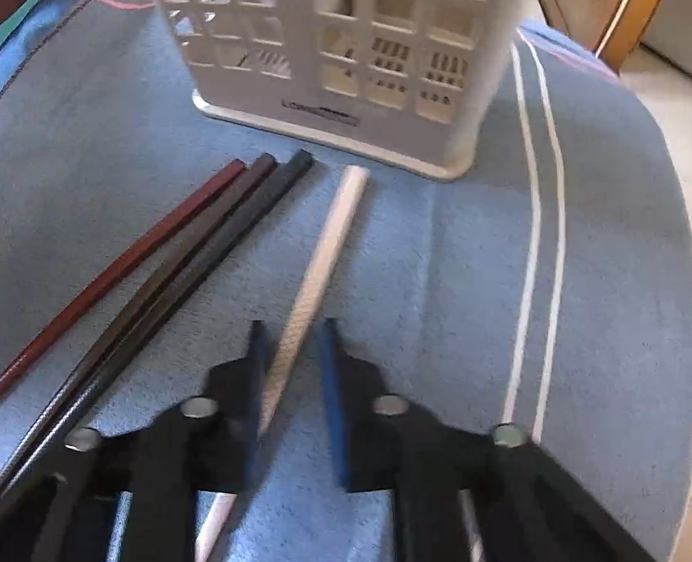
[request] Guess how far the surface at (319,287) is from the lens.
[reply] It's 5.3 in away.
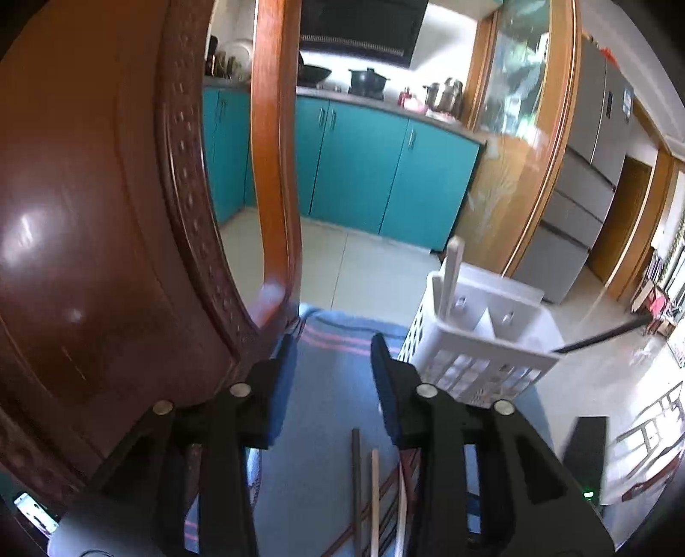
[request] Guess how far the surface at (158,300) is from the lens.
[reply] It's 4.4 in away.
